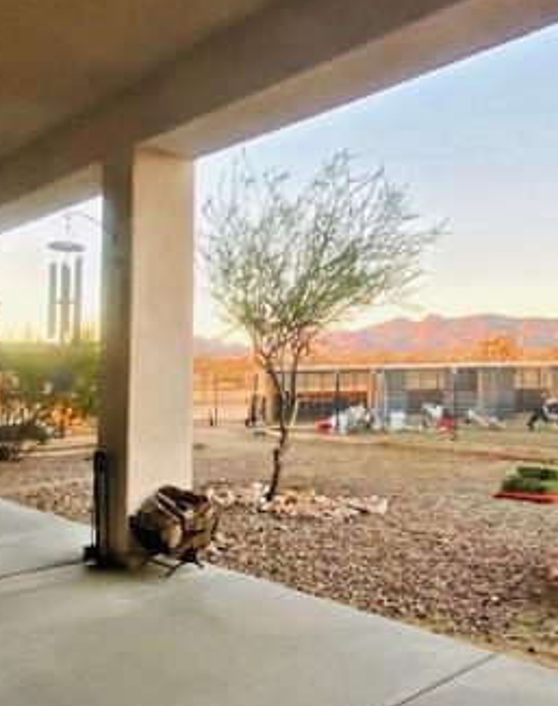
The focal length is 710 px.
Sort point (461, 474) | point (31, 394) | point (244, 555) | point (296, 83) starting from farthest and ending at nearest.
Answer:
point (31, 394) > point (461, 474) > point (244, 555) > point (296, 83)

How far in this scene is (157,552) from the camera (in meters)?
3.79

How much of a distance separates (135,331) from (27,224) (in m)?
3.00

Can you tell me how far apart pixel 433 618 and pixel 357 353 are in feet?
12.6

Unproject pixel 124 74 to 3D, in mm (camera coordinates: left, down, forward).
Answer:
(767, -1444, 3657)

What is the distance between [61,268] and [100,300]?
626 cm

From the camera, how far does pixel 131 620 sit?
310cm

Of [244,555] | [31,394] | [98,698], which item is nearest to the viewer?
[98,698]

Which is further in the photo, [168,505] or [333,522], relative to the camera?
[333,522]

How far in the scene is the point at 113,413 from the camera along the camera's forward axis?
3.96 metres

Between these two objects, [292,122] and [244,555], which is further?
[244,555]

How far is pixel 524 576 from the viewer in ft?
11.7

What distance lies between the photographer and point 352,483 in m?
6.29

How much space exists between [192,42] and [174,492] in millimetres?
2256

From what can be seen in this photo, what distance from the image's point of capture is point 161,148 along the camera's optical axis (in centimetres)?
383

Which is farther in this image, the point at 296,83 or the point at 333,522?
the point at 333,522

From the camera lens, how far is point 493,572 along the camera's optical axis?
3674mm

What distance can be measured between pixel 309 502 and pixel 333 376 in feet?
8.65

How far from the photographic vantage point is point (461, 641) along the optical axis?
2786mm

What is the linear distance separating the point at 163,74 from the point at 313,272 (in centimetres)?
250

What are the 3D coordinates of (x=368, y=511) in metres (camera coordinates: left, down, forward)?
(-0.68, 1.10, 5.20)

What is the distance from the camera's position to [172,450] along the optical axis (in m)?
4.04

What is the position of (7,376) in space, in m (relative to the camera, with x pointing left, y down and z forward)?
(3.19, 0.21, 9.33)
